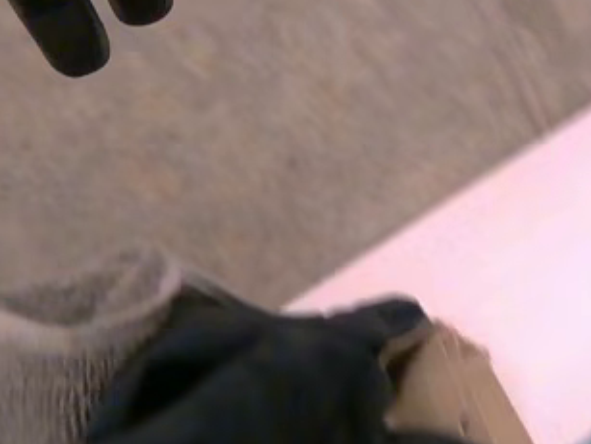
<question>What's the depth to point (79, 214), in cm? No need to be exact.</question>
<answer>61</answer>
<question>which one closer to camera, point (420, 293) or point (251, 223)?</question>
<answer>point (420, 293)</answer>
<question>Which one is deeper in the image, point (174, 293) or point (580, 81)?</question>
<answer>point (580, 81)</answer>
<question>Distance from point (176, 104) to point (580, 81), in cm? No need to be exact.</question>
<answer>35</answer>
